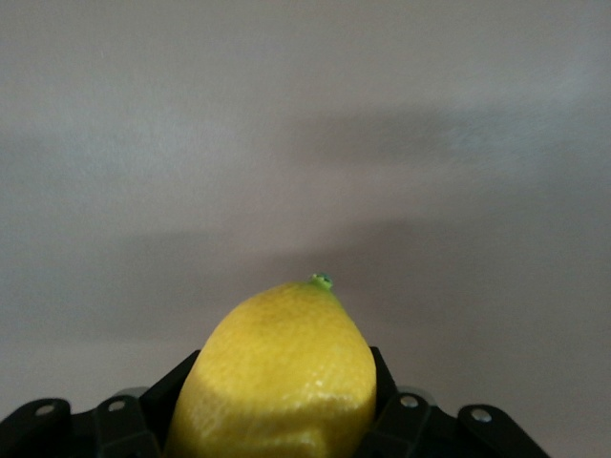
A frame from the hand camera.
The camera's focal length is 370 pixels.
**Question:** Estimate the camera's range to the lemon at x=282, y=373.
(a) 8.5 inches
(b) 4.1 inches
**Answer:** b

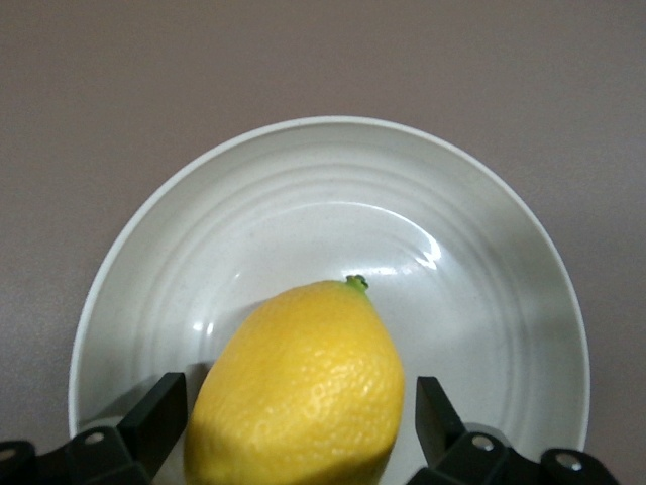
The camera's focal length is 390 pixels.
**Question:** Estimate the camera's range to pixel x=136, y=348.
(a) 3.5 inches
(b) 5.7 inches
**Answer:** b

